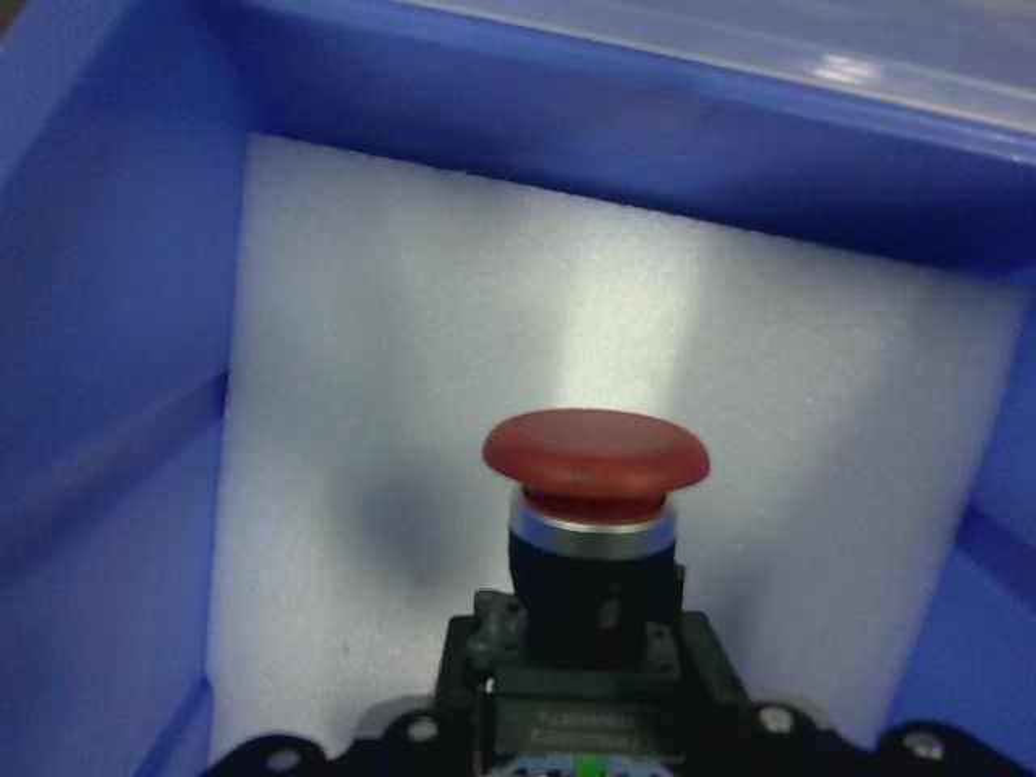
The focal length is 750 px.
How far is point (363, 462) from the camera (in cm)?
17.7
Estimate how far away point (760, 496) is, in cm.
18.0
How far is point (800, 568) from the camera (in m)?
0.185
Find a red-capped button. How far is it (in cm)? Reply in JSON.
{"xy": [594, 465], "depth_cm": 13.1}
